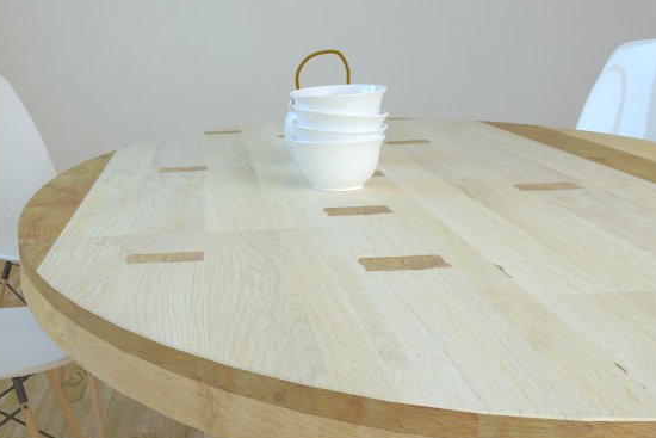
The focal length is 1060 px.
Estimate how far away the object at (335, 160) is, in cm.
168.2
